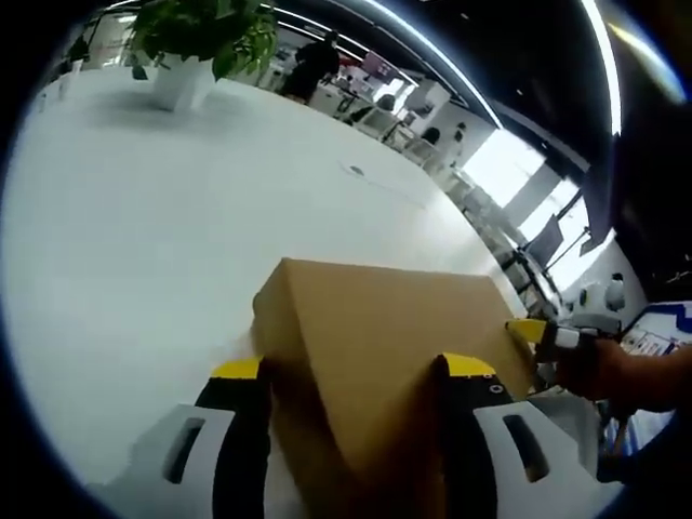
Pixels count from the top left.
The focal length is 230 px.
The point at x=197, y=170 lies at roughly 23.6 cm from the camera.
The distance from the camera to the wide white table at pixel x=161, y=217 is 16.7 cm.
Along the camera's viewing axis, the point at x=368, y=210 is 42.6 cm out.
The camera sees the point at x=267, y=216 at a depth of 26.0 cm.
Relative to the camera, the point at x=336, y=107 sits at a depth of 263.4 cm.
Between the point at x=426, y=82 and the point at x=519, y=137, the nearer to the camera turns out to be the point at x=519, y=137.
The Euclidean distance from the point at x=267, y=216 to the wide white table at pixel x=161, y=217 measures 13.0 cm.
